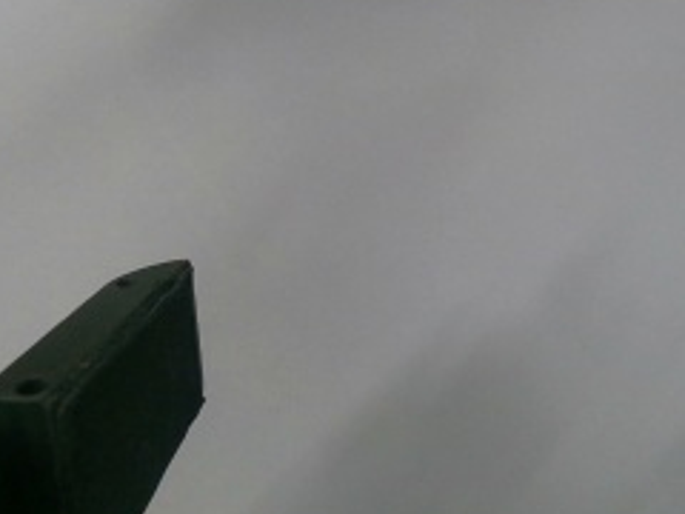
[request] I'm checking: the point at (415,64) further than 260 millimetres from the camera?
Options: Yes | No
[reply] No
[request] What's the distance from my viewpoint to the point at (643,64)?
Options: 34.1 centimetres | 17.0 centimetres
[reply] 17.0 centimetres
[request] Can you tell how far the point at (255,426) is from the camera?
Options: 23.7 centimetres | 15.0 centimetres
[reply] 15.0 centimetres
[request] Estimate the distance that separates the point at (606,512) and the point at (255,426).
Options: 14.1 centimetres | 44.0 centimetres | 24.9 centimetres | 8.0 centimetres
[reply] 8.0 centimetres
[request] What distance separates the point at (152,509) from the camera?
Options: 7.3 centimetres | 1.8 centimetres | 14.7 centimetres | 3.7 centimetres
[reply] 14.7 centimetres
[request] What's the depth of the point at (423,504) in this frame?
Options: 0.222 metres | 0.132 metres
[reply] 0.132 metres
